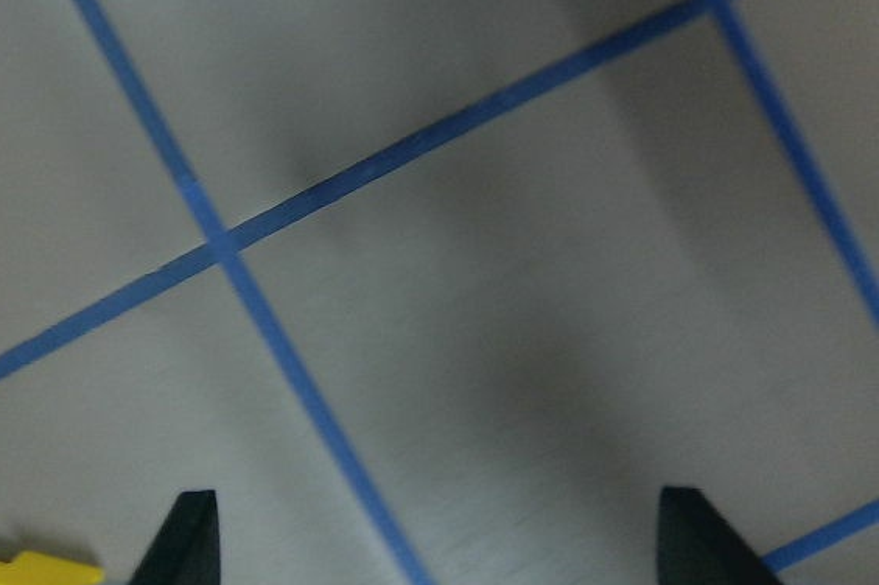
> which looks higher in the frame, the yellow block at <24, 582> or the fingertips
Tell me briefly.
The fingertips are higher in the frame.
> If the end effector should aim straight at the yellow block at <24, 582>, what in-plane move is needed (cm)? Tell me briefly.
Roughly 16.7 centimeters left and 10.5 centimeters down.
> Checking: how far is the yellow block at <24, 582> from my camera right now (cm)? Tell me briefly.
Estimated at 30.7 centimeters.
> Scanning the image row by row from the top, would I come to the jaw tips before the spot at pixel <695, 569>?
Yes.
